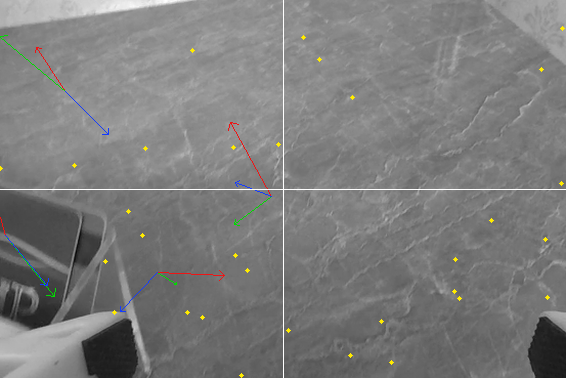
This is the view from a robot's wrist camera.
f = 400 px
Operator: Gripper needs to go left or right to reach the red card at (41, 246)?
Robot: My answer: left.
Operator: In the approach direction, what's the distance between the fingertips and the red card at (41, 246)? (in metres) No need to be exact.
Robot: Estimated 0.03 metres.
